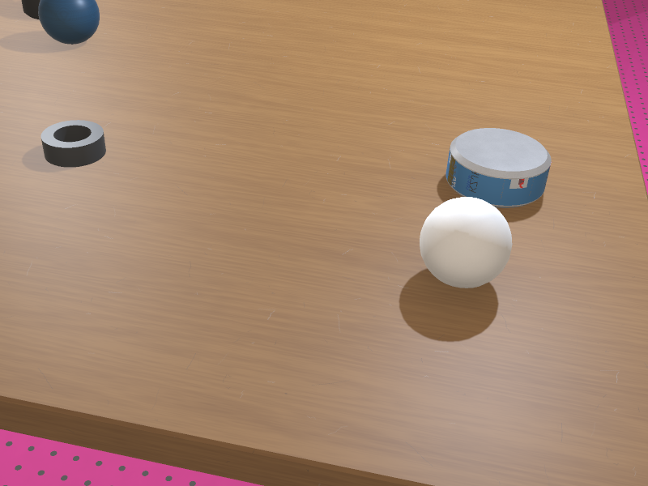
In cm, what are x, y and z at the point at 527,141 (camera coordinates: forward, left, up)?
(66.9, -17.6, 8.8)

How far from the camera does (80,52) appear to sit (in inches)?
34.66

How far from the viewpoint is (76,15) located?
0.857 metres

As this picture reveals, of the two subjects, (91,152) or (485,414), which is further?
(91,152)

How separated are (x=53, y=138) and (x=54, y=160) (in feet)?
0.067

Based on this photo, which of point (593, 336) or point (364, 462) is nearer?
point (364, 462)

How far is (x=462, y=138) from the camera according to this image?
2.191ft

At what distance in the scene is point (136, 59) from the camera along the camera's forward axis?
87.0cm

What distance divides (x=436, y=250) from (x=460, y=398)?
10.5 centimetres

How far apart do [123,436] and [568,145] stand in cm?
50.2

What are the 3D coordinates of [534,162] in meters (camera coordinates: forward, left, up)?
(0.639, -0.173, 0.066)

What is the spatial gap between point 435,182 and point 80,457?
44.12 inches

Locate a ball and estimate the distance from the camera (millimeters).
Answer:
(466,242), 513 millimeters

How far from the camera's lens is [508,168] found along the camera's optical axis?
62.9 centimetres

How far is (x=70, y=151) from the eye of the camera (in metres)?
0.661

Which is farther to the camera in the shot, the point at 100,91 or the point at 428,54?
the point at 428,54

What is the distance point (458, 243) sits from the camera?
51.4 centimetres

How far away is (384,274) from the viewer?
1.847 feet
